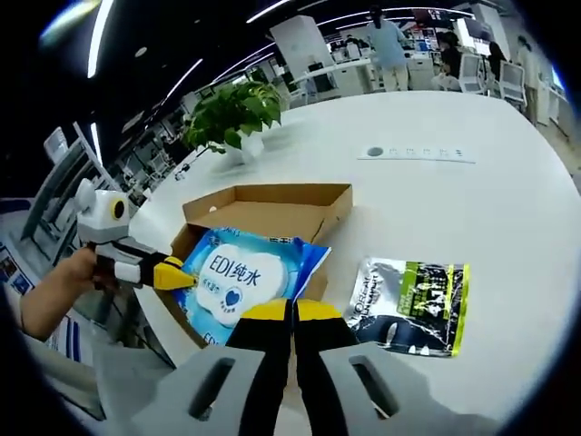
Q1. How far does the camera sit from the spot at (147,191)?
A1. Seen from the camera, the spot at (147,191) lies at a depth of 116 centimeters.

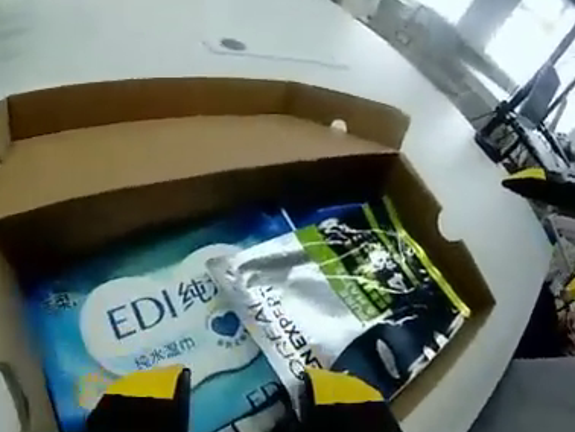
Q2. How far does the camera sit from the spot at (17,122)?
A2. Seen from the camera, the spot at (17,122) lies at a depth of 18 centimeters.

